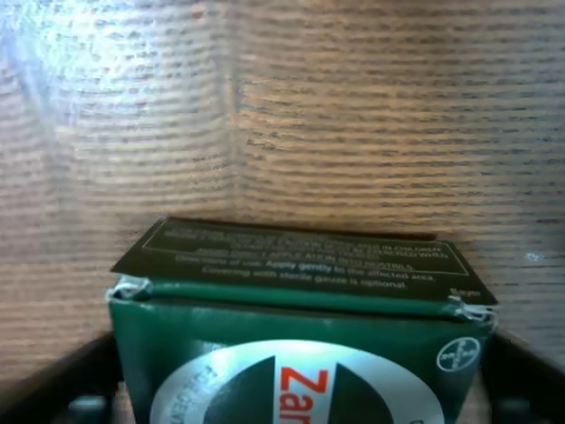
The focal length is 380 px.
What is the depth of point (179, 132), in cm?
7.5
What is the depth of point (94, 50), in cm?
6.9
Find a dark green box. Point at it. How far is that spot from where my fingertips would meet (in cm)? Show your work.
Where the fingertips would meet: pixel (300, 348), depth: about 9.5 cm
Dark green box: pixel (301, 318), depth: about 5.7 cm
Forward = object depth - fingertip depth = 5.7 - 9.5 = -3.8 cm
Right of the fingertips: about 0.1 cm
Down from the fingertips: about -1.8 cm
Total distance = sqrt(forward^2 + right^2 + down^2) = sqrt((-3.8)^2 + 0.1^2 + (-1.8)^2) = 4.2 cm
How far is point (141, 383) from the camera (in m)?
0.064
